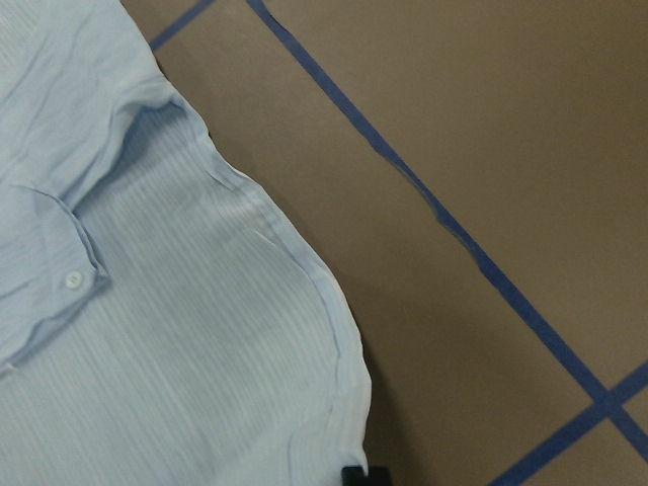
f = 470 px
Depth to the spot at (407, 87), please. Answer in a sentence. In camera coordinates, the spot at (407, 87) has a depth of 33 centimeters.
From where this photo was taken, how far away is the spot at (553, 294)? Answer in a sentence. The z-distance from the camera to the spot at (553, 294) is 28 centimeters.
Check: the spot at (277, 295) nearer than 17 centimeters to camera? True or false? false
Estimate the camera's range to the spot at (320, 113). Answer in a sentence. The spot at (320, 113) is at a depth of 34 centimeters.
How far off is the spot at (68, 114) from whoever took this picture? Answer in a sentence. Measured from the camera, the spot at (68, 114) is 37 centimeters away.
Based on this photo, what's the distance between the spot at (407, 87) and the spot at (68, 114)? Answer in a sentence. The distance separating the spot at (407, 87) and the spot at (68, 114) is roughly 27 centimeters.
